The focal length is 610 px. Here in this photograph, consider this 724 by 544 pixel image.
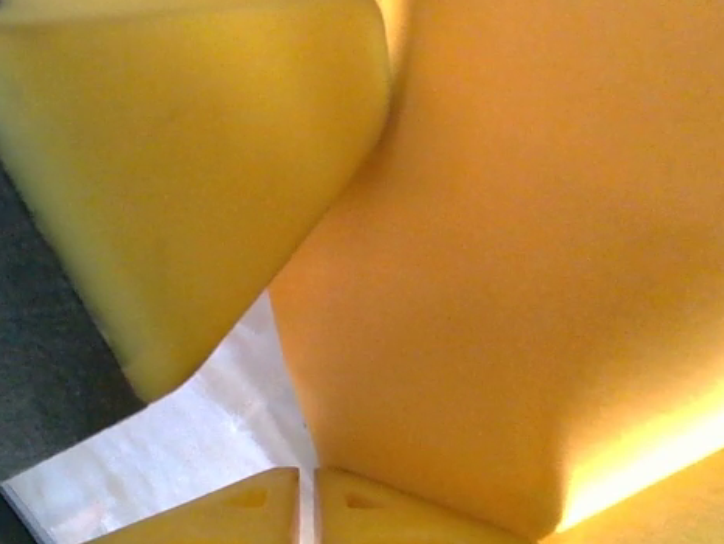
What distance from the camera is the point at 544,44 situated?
5.5 centimetres

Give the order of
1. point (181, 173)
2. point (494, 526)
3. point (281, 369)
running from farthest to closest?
point (281, 369)
point (494, 526)
point (181, 173)

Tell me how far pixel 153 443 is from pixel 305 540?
0.05 m

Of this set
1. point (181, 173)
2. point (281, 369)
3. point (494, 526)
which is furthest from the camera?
point (281, 369)

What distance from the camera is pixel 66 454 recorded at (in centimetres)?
18.5

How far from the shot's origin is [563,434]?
65 mm

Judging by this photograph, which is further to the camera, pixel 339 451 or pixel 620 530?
pixel 339 451

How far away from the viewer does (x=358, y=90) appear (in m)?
0.06

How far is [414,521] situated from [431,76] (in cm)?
5.1

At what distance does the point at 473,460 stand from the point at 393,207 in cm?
3.1

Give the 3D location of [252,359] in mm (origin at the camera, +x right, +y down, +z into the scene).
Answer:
(-18, 14, 100)

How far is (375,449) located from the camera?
8.5 centimetres

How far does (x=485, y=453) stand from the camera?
72 mm

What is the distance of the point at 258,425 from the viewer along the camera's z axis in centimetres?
10.4

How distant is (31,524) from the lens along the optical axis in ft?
0.81

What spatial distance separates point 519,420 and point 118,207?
4.8cm

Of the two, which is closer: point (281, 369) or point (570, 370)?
point (570, 370)

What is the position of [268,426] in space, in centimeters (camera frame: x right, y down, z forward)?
(-1.6, 2.6, 10.2)

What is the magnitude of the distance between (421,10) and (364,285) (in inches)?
1.29

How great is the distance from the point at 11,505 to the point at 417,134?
279 mm

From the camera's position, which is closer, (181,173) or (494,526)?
(181,173)

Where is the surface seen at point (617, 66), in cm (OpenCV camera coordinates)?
(2.1, -1.7, 5.2)

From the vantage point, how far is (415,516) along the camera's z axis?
7.4cm
